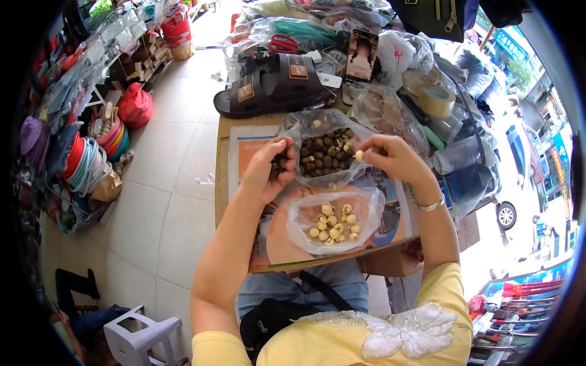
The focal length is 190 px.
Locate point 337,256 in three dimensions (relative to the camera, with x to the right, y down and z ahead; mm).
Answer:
(71, 141, 306)

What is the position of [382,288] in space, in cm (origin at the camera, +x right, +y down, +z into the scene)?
(55.6, 73.7, 98.7)

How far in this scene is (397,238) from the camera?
0.328m

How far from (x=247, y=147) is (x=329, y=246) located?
0.246 meters

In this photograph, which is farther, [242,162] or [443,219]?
[242,162]

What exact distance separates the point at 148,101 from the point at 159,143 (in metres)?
0.480

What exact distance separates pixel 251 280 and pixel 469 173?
727mm

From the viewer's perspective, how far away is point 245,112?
38.9cm

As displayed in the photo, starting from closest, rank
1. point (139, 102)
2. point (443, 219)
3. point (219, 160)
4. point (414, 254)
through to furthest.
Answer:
point (443, 219)
point (219, 160)
point (414, 254)
point (139, 102)

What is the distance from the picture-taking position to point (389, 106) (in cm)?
37.3

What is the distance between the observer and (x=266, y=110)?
39.1 centimetres

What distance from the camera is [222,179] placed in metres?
0.352

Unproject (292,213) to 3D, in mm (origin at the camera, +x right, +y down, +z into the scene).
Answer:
(-8, 56, 286)

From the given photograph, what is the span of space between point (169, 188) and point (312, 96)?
1150 millimetres

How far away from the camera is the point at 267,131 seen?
38.9 cm

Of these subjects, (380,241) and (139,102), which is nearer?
(380,241)

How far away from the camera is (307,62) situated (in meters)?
0.355

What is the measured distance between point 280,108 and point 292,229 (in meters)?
0.262

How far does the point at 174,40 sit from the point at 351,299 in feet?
8.532

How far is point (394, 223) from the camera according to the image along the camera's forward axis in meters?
0.336

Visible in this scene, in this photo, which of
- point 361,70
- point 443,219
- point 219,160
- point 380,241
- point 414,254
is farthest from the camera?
point 414,254

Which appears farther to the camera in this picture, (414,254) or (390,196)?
(414,254)

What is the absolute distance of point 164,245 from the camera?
2.975ft
